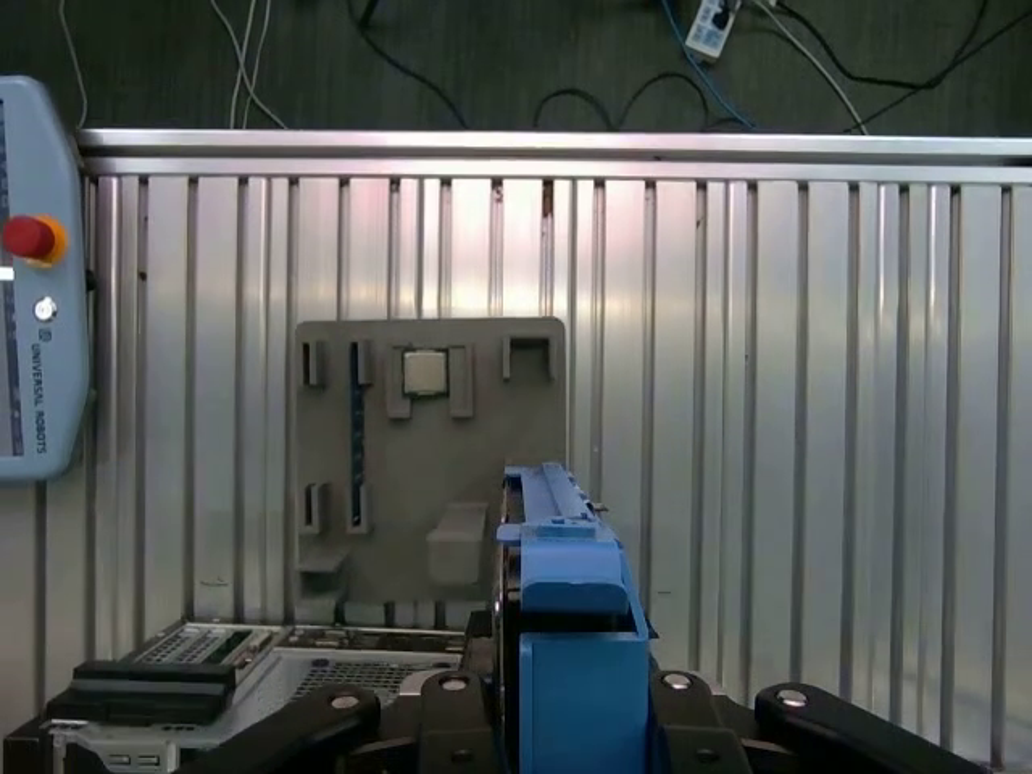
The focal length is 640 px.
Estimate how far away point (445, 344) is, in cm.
49.0
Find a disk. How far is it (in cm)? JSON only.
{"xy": [565, 597], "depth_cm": 11.1}
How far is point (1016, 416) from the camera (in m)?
0.498
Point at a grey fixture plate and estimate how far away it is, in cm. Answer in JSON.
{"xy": [428, 470], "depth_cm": 49.3}
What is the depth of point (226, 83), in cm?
135.0
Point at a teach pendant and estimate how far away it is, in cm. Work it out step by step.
Location: (34, 323)
Edges: (45, 91), (45, 479)
Apparent size = 479 − 91 = 388 px
Actual size ≈ 28.8 cm
Distance from the camera = focal length × actual size / apparent size = 640 × 28.8 / 388 = 47.5 cm
